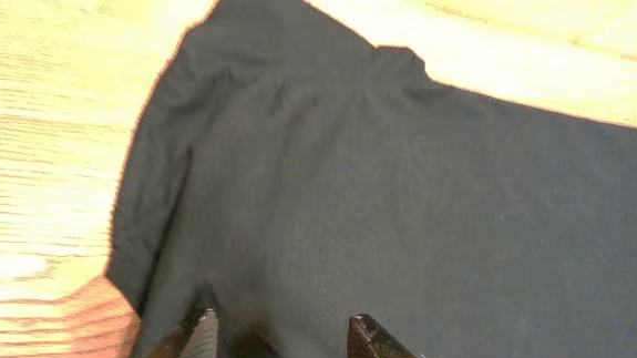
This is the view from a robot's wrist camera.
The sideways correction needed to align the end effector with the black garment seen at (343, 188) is 4.5 centimeters right.
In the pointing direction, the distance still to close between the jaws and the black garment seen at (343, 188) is 17.8 centimeters.
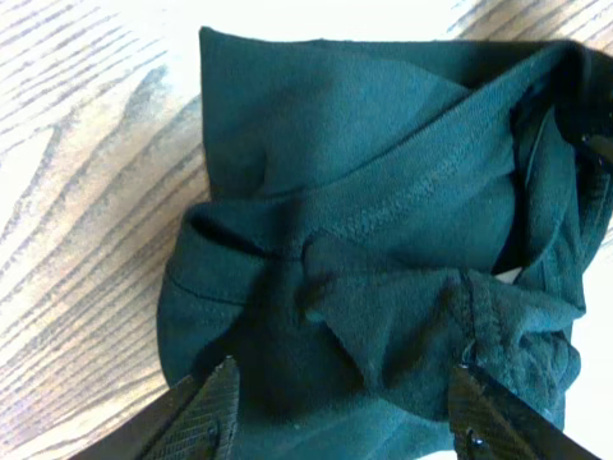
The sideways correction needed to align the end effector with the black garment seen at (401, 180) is 2.5 centimeters right.
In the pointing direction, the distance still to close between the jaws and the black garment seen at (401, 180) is 10.4 centimeters.
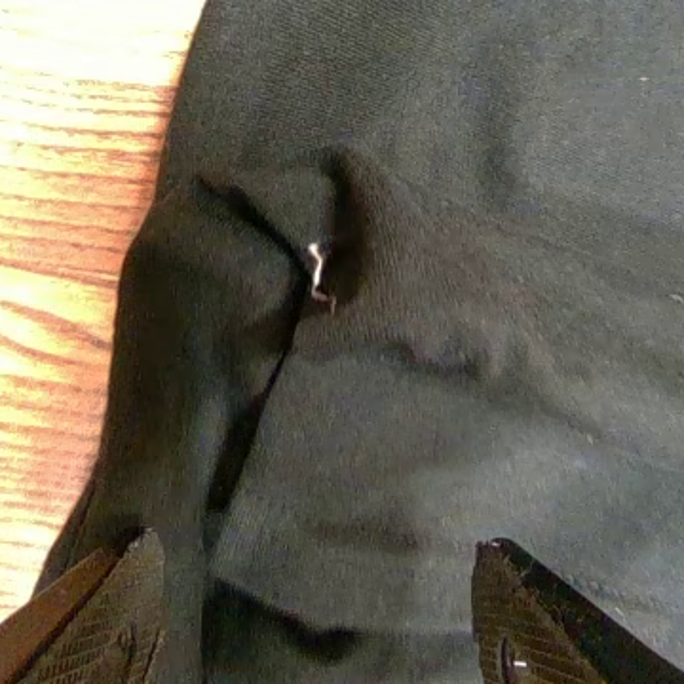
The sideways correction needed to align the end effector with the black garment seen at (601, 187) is 6.3 centimeters right.
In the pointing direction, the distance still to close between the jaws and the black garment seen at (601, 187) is 6.9 centimeters.
